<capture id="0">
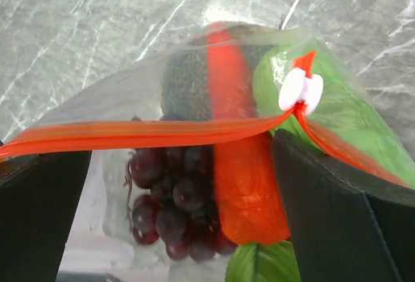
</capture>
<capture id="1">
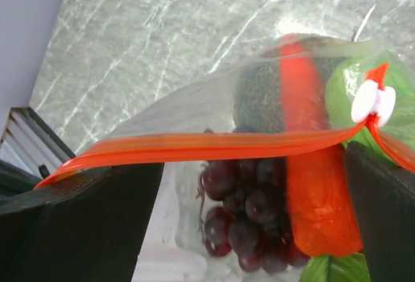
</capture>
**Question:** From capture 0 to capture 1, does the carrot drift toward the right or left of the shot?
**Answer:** right

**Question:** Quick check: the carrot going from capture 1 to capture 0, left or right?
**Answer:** left

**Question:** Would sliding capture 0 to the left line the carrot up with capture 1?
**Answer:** no

